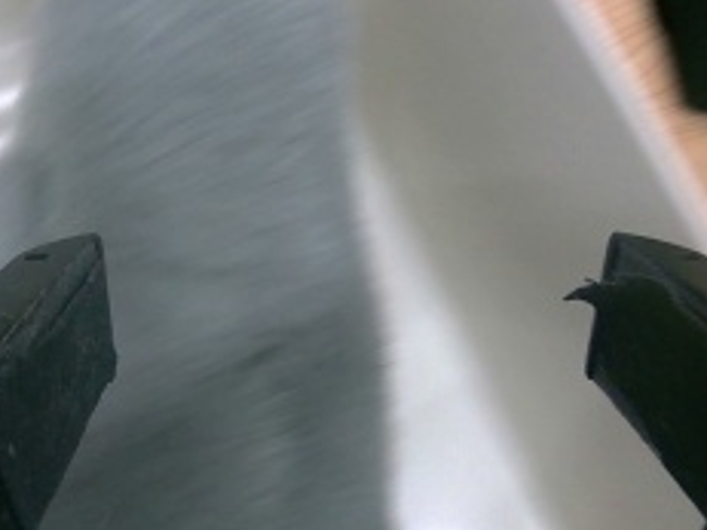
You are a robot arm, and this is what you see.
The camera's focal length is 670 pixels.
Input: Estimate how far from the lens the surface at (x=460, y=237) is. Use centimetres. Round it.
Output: 22
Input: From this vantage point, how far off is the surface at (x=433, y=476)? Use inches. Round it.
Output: 8
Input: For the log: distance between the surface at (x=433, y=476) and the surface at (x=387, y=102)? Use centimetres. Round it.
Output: 12
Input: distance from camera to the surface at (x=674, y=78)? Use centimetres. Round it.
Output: 27
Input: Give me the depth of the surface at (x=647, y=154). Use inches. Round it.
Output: 9
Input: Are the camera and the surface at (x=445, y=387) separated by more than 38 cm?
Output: No.
